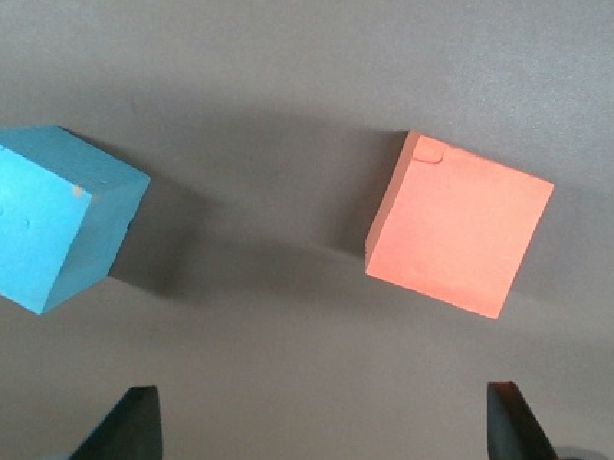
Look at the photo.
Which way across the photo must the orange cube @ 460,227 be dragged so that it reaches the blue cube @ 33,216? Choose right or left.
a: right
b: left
b
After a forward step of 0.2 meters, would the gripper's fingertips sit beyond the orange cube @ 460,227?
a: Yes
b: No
a
